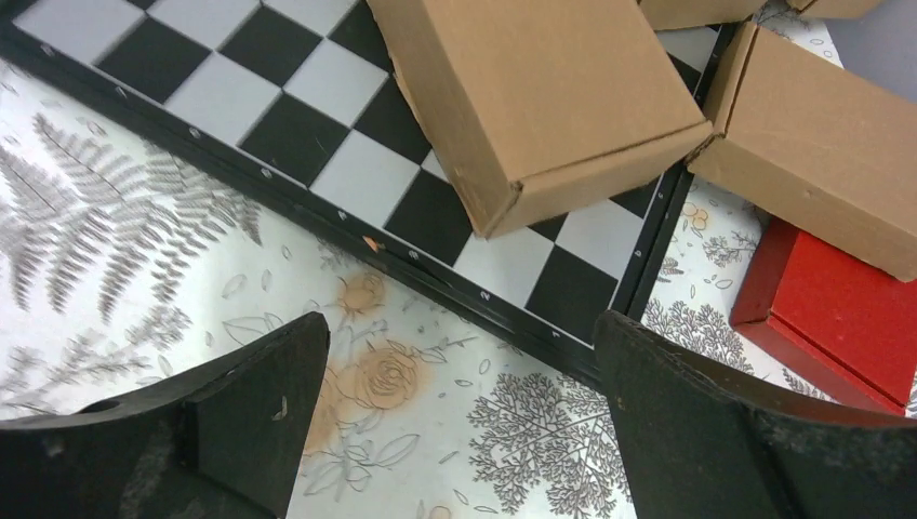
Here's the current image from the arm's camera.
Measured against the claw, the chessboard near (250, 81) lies left.
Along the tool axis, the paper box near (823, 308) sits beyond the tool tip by 2.0 inches.
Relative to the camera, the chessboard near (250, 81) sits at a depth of 8.3 inches.
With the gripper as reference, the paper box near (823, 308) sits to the right.
